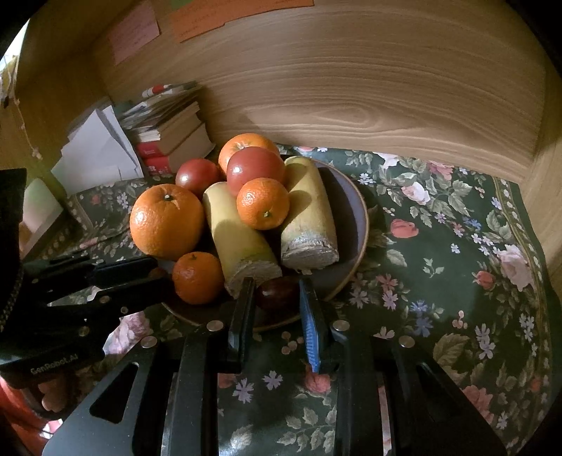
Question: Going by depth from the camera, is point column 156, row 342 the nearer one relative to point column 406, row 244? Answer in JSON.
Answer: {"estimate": true}

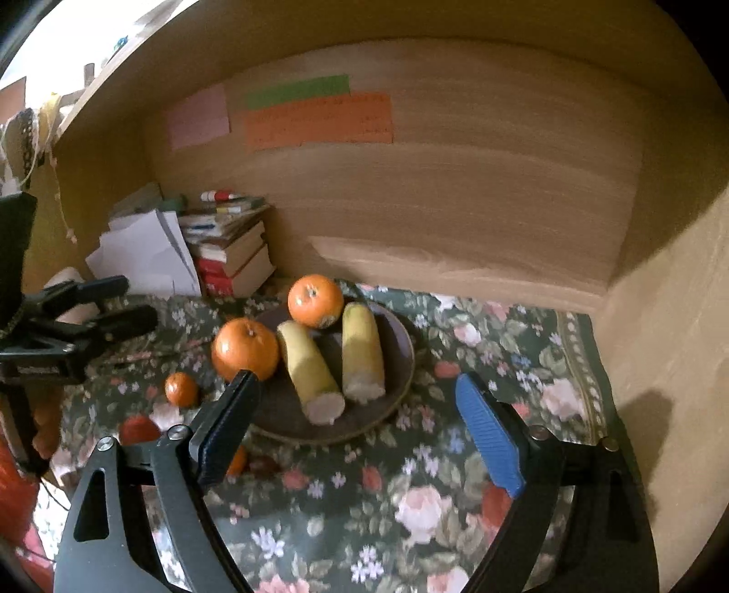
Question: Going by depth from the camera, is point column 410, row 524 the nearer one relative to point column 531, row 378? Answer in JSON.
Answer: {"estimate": true}

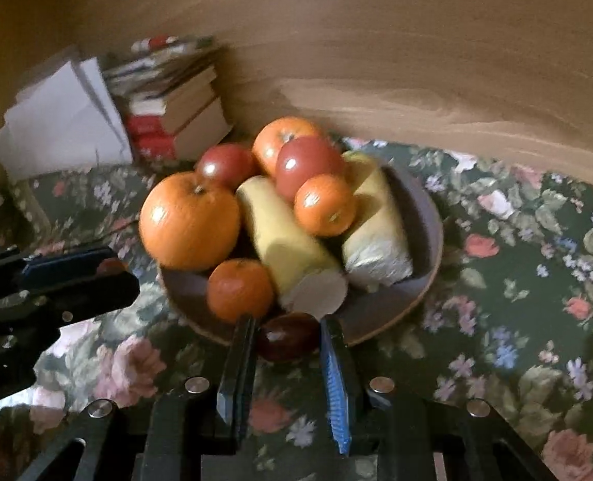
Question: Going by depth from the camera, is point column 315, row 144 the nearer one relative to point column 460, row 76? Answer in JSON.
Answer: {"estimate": true}

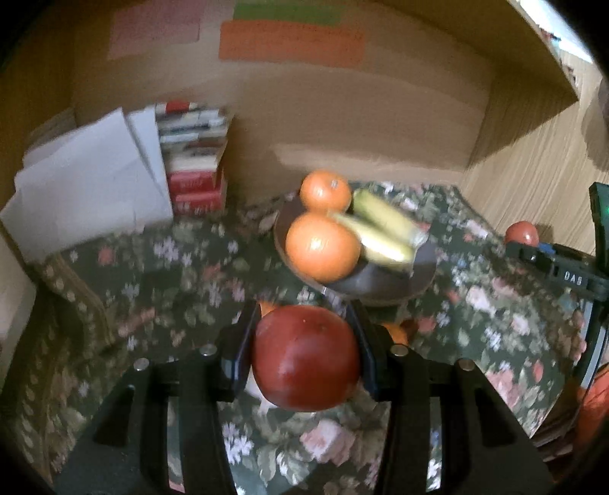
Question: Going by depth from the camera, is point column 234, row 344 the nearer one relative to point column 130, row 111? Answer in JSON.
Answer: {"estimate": true}

